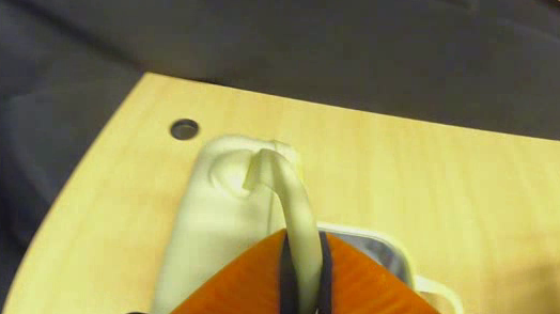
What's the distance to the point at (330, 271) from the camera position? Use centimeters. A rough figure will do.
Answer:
around 12 cm
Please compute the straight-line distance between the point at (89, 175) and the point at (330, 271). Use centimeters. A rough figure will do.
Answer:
around 54 cm
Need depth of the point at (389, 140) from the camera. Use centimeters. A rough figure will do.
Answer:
around 70 cm
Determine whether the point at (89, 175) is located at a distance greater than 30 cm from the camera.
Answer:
yes
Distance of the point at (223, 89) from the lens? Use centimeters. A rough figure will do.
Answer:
around 73 cm
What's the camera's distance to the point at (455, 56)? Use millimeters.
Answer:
around 501 mm
